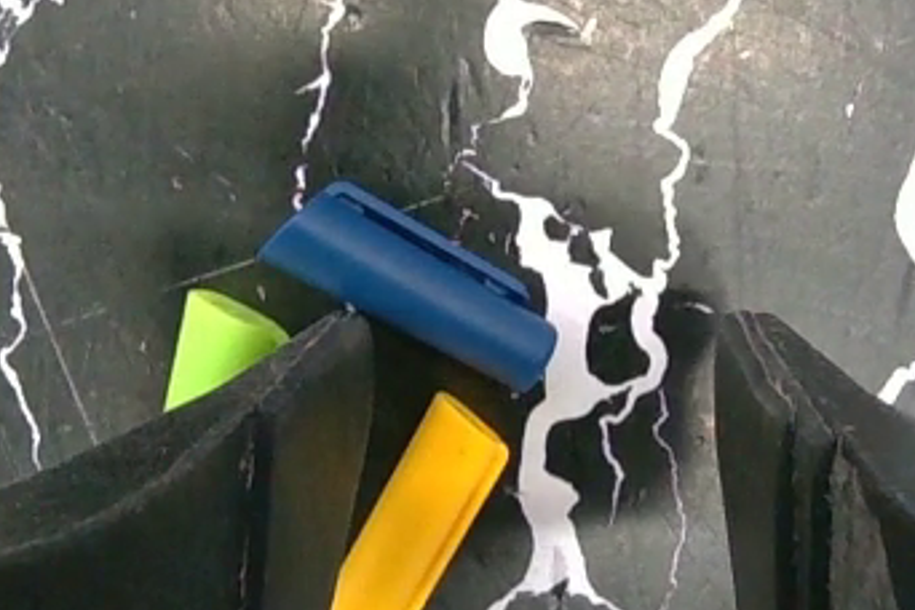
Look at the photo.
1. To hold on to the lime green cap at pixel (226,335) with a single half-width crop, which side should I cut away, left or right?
right
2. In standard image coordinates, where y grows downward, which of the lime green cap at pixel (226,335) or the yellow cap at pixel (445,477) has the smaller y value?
the lime green cap
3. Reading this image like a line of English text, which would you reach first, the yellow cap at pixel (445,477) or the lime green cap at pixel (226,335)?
the lime green cap
